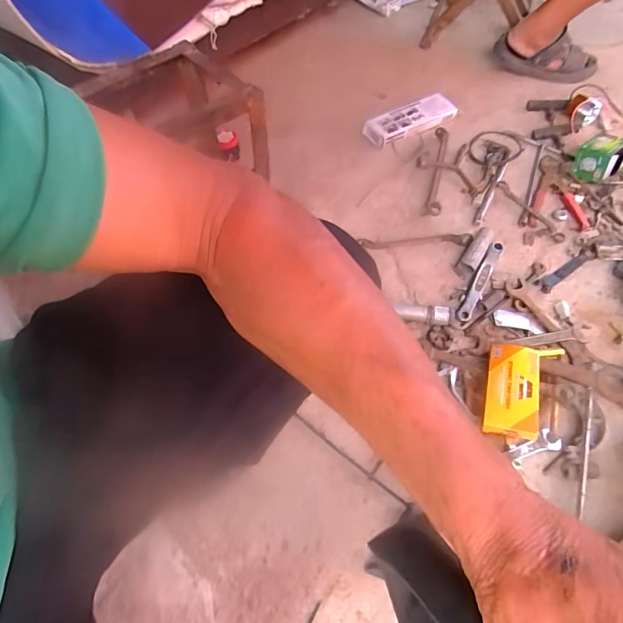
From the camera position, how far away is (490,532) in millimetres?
183

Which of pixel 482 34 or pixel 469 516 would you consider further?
pixel 482 34

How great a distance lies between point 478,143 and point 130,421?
959mm

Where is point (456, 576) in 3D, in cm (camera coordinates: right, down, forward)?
(8.2, 15.0, 24.5)

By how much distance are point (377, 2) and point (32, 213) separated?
4.990ft

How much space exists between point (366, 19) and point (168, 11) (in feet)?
2.27

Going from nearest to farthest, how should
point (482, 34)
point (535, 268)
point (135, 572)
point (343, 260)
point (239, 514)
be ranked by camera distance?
point (343, 260), point (135, 572), point (239, 514), point (535, 268), point (482, 34)

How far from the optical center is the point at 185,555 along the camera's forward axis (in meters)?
0.57

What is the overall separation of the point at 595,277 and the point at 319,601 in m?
0.72

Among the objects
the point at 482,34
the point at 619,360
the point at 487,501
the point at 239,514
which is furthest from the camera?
the point at 482,34

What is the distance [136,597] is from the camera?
0.53m

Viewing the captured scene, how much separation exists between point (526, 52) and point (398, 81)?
323 millimetres

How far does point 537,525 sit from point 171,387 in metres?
0.31

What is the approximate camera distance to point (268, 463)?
64.2 centimetres

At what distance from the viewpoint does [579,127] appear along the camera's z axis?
3.213ft

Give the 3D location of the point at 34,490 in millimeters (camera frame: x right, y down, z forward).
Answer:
(-236, 153, 369)

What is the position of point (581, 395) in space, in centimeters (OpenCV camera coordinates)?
(41.3, 12.8, 66.2)

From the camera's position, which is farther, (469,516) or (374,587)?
(374,587)

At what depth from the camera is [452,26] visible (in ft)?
3.92

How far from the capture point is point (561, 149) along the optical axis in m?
0.97

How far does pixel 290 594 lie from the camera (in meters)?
0.56

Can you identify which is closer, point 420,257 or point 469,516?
point 469,516

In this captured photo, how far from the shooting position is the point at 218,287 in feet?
0.90
